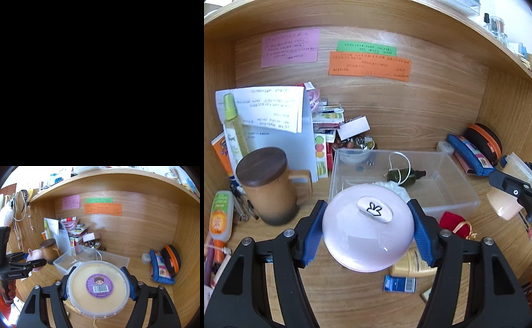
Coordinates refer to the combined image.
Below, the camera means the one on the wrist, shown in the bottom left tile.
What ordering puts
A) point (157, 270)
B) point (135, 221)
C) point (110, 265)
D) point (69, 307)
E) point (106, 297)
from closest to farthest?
point (106, 297) → point (110, 265) → point (69, 307) → point (157, 270) → point (135, 221)

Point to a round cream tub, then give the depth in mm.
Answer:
[97, 290], 72 mm

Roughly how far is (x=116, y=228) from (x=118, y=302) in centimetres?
36.8

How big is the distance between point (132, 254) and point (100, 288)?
0.39 metres

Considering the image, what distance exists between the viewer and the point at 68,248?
408 millimetres

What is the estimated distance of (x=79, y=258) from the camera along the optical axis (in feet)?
1.25

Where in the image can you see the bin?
(119, 259)

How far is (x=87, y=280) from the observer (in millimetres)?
81

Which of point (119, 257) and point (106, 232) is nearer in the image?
point (119, 257)

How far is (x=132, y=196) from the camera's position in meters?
0.27

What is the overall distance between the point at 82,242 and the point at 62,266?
17.4cm

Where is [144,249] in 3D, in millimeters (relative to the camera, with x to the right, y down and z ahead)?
(255, 3, 375)

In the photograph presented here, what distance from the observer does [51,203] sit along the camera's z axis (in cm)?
40.3

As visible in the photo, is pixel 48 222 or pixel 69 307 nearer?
pixel 69 307

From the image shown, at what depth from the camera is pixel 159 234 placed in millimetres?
299

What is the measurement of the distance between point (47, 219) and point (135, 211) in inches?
17.95

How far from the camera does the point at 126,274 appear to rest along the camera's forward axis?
0.09 m

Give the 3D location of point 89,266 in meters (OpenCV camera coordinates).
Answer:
(-0.011, 0.022, 0.095)

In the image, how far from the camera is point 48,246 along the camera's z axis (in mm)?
297
